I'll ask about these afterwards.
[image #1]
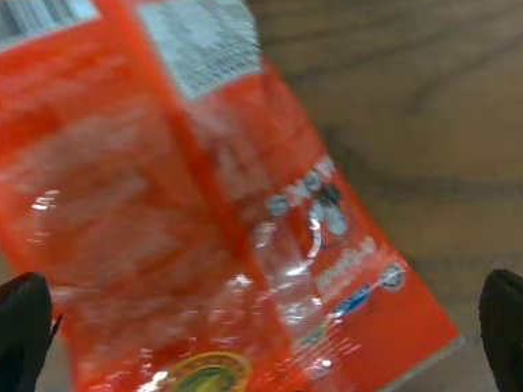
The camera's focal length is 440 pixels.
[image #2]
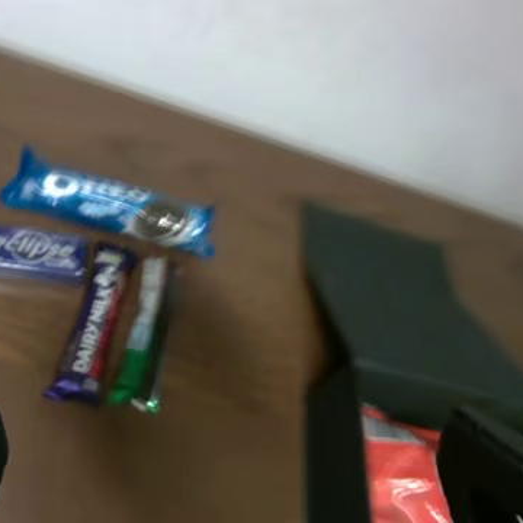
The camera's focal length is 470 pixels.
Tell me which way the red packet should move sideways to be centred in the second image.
Left

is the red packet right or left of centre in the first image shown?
Left

